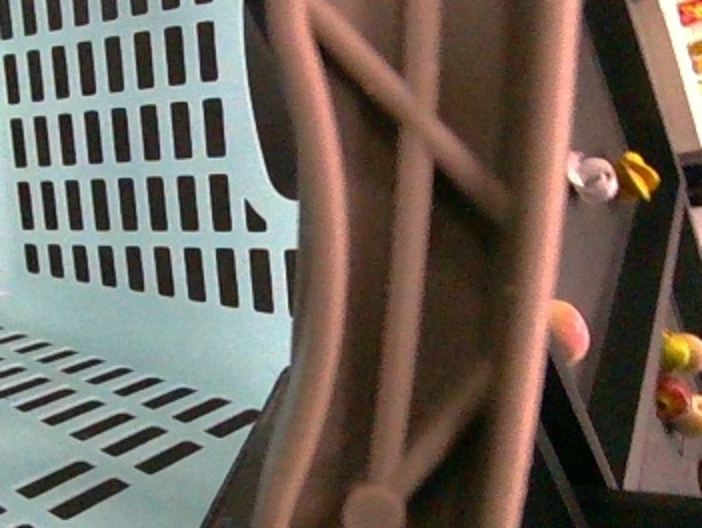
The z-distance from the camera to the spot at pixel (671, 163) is 1.564 m.
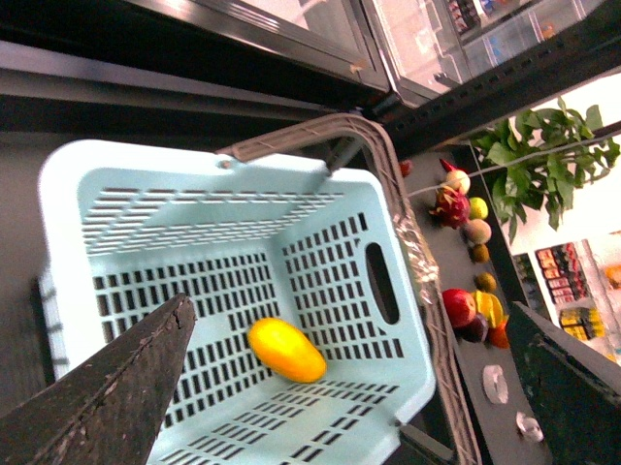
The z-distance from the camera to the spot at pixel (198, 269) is 0.490 m.
